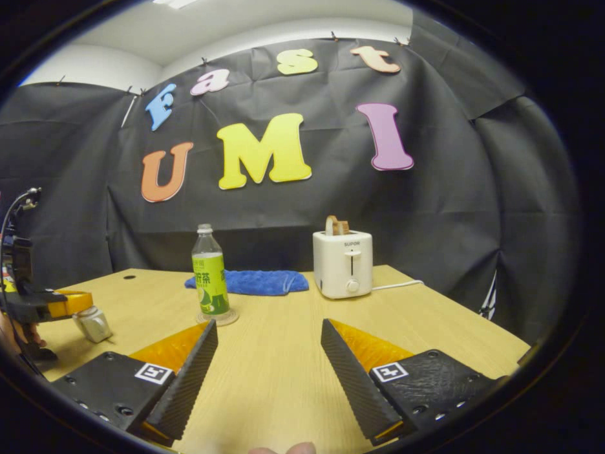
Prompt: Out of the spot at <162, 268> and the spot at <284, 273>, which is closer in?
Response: The spot at <284, 273>

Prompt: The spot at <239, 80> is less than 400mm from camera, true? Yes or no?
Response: No

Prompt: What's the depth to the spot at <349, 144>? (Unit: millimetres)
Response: 632mm

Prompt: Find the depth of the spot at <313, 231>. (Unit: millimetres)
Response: 670mm

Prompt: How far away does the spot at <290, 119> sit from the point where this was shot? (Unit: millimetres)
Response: 689mm

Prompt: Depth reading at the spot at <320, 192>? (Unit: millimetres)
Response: 660mm

